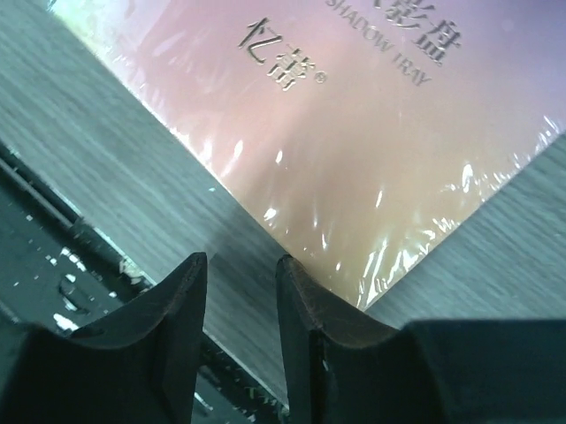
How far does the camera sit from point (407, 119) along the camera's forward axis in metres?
0.14

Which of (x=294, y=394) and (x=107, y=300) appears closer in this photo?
(x=294, y=394)

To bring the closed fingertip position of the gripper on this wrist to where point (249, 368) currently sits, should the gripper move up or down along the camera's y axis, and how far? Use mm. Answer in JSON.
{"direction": "down", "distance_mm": 44}

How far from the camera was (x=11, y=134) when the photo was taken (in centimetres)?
16.2

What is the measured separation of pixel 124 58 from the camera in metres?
0.15

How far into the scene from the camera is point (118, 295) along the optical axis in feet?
0.52

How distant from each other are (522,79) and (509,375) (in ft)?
0.47

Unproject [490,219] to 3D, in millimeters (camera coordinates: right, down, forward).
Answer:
(75, 3, 146)

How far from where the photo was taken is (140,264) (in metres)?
0.16

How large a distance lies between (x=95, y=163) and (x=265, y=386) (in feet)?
0.39

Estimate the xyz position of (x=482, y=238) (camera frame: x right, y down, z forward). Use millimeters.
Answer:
(73, 10, 146)

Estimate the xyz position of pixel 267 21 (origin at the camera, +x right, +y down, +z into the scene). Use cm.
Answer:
(-0.6, -7.5, 15.0)

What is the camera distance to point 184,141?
0.15m

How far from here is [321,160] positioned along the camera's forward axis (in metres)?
0.15

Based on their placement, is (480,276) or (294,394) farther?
(480,276)

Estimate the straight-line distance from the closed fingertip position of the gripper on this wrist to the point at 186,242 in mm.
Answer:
25

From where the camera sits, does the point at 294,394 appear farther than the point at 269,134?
No

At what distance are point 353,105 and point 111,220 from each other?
4.30 inches

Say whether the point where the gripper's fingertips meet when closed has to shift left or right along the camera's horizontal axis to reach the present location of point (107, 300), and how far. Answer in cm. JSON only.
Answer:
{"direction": "left", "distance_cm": 5.9}

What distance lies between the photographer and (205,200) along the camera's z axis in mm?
155

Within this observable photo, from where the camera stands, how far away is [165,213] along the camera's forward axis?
6.15 inches

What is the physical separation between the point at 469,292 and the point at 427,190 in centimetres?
4.1

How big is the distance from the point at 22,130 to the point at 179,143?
75 mm

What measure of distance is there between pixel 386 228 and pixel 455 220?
25 mm

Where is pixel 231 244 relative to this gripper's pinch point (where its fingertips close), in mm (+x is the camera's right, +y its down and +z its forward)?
(-4, -7, 6)
